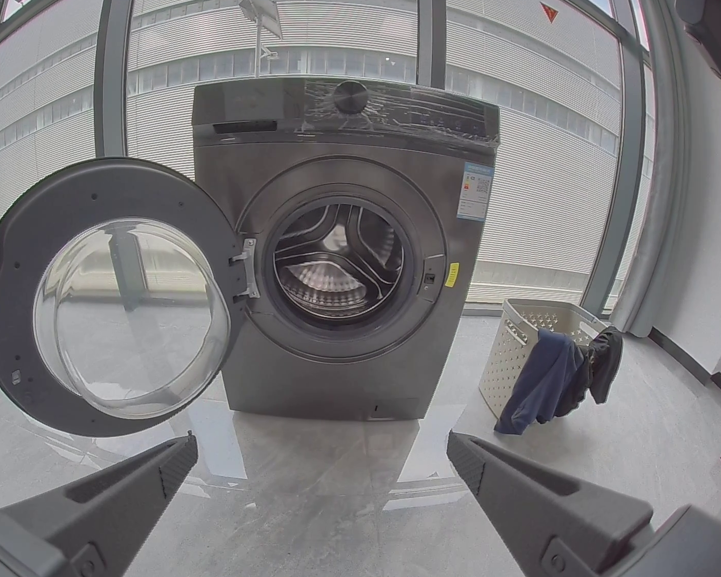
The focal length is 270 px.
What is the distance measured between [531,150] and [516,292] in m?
0.836

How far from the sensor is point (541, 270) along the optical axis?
5.114ft

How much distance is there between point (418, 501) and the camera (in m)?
0.531

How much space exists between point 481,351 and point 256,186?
114.2cm

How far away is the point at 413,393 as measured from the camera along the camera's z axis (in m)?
0.705

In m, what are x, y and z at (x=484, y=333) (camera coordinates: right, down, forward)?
(0.649, 0.223, 1.336)

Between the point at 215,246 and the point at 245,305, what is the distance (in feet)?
0.604

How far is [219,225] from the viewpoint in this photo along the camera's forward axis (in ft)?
1.331

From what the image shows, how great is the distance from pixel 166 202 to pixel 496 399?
1.011 m

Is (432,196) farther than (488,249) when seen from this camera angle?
No

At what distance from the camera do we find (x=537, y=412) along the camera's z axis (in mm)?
617

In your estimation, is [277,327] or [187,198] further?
[277,327]

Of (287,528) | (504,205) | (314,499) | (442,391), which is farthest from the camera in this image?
(504,205)

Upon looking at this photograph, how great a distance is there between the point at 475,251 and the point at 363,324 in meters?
0.293

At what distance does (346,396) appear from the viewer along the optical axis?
0.684 metres

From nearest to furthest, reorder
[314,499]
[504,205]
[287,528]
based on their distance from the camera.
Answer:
1. [287,528]
2. [314,499]
3. [504,205]

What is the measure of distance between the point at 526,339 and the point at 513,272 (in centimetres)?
98.5

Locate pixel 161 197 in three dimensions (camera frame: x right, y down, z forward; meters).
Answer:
(-0.276, -0.135, 0.304)

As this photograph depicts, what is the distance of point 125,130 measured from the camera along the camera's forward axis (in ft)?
2.923

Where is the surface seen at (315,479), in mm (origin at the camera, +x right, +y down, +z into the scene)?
(-97, 466, 554)

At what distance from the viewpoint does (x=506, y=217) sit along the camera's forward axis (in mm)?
1388

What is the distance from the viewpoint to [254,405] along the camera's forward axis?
0.675 meters

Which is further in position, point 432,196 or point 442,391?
point 442,391
